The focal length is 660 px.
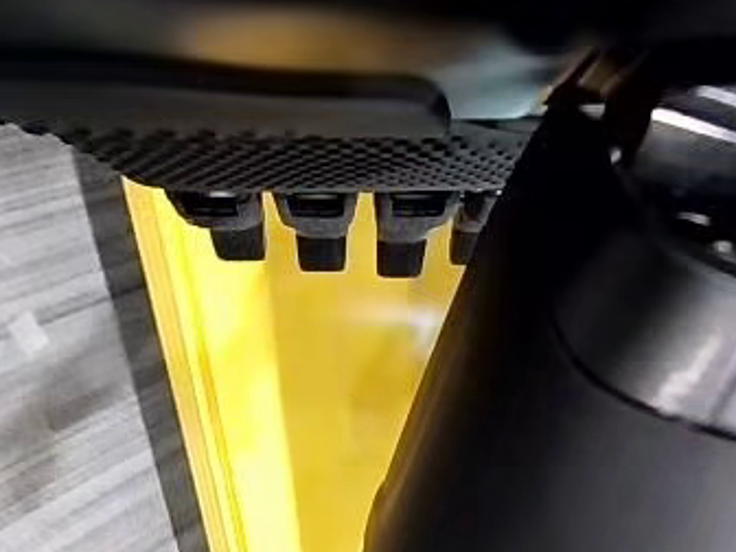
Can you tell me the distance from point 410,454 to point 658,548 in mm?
26

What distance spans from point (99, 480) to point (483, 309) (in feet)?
2.367

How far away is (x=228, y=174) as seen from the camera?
0.098 metres

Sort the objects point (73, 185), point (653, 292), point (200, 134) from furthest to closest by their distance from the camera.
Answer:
1. point (73, 185)
2. point (200, 134)
3. point (653, 292)

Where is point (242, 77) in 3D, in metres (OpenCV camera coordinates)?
(-0.011, -0.017, 0.057)

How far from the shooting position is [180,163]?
8.9cm

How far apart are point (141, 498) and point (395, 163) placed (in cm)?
73.4

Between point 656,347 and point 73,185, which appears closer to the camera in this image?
point 656,347

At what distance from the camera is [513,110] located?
2.55 inches

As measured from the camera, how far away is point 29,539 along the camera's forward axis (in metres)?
0.645

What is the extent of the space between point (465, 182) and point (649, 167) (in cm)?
4.7

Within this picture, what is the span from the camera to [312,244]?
162 mm

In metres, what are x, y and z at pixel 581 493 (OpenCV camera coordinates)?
(0.018, 0.018, 0.054)

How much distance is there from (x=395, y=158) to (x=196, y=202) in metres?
0.058

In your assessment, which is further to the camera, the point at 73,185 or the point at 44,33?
the point at 73,185

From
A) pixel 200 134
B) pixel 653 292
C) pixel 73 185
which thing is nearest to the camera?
pixel 653 292

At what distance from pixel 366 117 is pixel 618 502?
1.63 inches

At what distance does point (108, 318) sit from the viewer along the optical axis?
2.145ft

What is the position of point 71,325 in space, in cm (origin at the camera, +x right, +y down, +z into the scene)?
(-28.2, 4.8, 62.9)

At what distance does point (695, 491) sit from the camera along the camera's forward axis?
0.052 m

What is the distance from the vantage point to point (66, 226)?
612mm

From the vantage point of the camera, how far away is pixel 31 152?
58.1cm

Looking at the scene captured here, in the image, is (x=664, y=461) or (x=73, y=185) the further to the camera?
(x=73, y=185)
